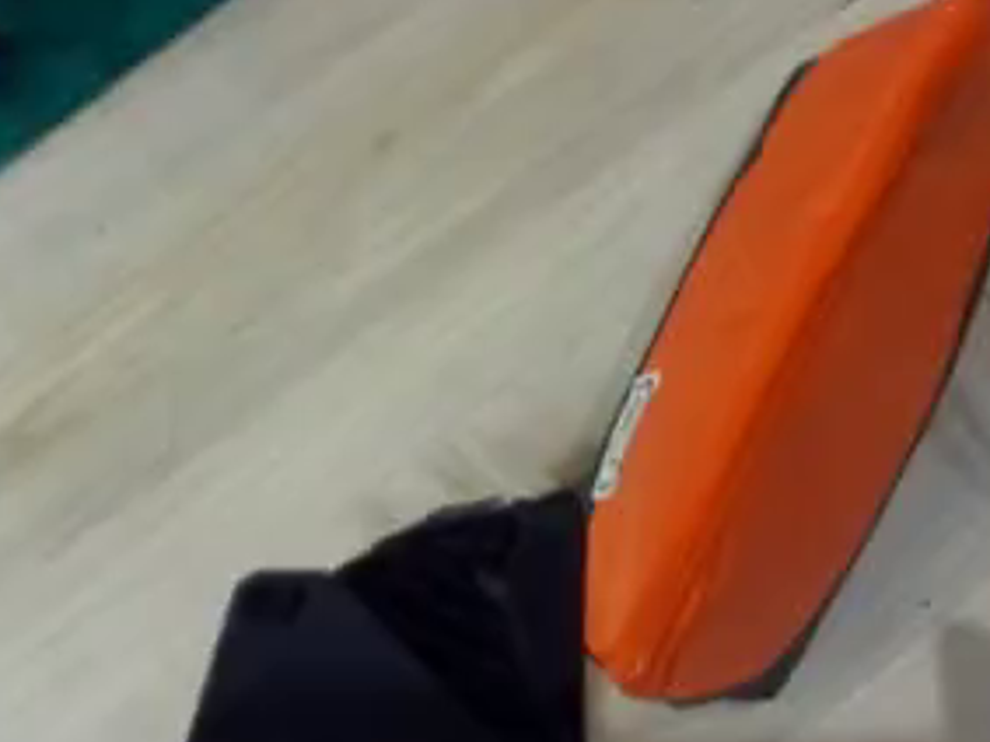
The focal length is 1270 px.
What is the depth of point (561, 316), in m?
0.417
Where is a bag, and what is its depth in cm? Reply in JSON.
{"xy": [823, 313], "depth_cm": 31.3}
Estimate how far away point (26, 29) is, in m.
0.451
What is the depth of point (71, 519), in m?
0.402
